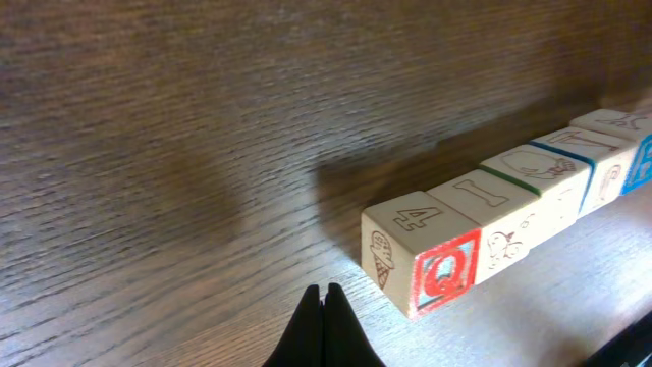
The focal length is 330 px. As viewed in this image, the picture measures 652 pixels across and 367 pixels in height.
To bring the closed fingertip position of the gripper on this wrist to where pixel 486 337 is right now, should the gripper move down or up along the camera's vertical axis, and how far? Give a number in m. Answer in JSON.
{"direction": "down", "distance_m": 0.071}

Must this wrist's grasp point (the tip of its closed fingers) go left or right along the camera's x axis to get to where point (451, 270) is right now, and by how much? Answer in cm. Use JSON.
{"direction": "right", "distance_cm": 4.3}

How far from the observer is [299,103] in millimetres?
97

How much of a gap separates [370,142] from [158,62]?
0.067 meters

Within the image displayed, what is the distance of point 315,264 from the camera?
125 millimetres

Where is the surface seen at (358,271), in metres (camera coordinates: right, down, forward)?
(0.013, 0.036, 0.137)

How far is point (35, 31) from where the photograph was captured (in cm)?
6.6

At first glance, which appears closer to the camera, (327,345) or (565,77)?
(327,345)

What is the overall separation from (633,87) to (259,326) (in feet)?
0.749

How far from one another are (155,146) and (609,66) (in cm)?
20.6

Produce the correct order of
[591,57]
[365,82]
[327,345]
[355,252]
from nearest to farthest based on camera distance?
1. [327,345]
2. [365,82]
3. [355,252]
4. [591,57]

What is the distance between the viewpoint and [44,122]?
0.235 ft

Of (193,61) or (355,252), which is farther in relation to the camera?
(355,252)

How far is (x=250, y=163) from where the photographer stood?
0.097 m

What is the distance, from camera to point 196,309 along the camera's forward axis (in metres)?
0.109

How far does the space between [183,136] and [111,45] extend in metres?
0.025

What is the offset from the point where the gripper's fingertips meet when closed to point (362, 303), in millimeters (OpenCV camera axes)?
(16, 19, 52)

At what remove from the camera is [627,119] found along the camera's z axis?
159mm

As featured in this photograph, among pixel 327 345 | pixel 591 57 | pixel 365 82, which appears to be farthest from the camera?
pixel 591 57

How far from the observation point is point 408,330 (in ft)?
0.571

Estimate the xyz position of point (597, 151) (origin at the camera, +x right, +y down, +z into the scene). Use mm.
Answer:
(115, -14, 140)

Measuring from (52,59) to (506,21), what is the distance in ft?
0.452

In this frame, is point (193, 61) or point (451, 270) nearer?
point (193, 61)

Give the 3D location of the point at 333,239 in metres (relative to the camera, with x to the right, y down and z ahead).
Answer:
(0.002, 0.020, 0.124)

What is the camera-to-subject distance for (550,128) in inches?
6.31

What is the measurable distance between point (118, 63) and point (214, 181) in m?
0.037

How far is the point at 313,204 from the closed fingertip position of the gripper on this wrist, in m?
0.033
